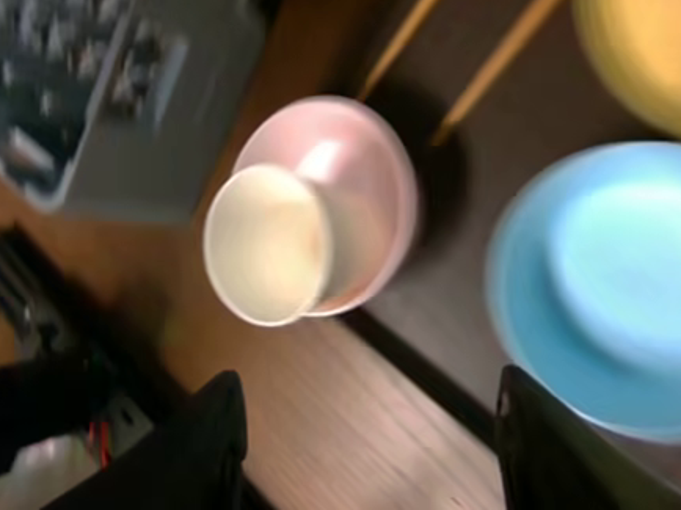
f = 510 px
<question>What's the spacing between the jaw tips and the blue bowl @ (670, 281)? Answer in inches. A rough figure will do. Reply in plain English.</question>
<answer>Something like 8 inches.</answer>
